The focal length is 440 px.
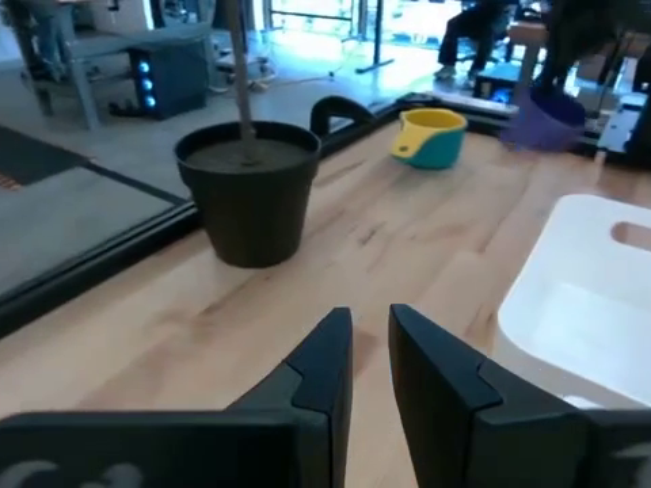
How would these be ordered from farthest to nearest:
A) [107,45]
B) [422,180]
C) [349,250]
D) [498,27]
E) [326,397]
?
[498,27] > [107,45] > [422,180] > [349,250] > [326,397]

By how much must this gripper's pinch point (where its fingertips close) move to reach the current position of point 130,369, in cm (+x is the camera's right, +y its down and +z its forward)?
(-14.2, 6.4, 18.5)

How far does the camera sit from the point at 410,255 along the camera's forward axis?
0.41 m

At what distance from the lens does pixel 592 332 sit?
323mm

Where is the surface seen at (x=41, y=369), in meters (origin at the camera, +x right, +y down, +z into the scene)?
(-0.191, 0.085, 0.293)

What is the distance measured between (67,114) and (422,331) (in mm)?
4070

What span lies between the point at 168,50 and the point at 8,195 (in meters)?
1.59

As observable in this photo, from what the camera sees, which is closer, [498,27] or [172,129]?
[172,129]

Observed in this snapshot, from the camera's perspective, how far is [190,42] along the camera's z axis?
3.34m

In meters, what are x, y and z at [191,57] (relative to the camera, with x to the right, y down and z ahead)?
(-1.031, -1.437, 3.393)

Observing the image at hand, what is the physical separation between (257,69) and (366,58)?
1186 millimetres

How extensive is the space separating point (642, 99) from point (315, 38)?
5026mm

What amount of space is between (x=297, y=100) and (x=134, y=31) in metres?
1.33

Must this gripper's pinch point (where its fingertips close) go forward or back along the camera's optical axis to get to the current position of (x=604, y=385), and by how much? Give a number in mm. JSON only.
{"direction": "forward", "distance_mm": 84}

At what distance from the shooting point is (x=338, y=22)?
481.9 centimetres

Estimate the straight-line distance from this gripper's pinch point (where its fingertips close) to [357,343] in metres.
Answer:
0.21

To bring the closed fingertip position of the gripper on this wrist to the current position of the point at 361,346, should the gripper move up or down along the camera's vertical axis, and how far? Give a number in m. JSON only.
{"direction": "down", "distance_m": 0.053}

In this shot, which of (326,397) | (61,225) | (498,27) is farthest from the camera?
(498,27)

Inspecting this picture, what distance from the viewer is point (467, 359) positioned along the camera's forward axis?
7.4 cm

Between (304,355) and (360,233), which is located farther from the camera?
(360,233)

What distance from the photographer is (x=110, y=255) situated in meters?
0.37

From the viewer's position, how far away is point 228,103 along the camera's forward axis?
146.73 inches

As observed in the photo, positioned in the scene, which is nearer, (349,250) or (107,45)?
(349,250)

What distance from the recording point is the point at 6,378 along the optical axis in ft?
0.94

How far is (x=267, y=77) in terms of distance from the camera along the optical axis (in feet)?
13.50

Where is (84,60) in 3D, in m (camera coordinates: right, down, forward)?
(-1.678, -1.279, 3.057)

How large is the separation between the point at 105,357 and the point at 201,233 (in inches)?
6.32
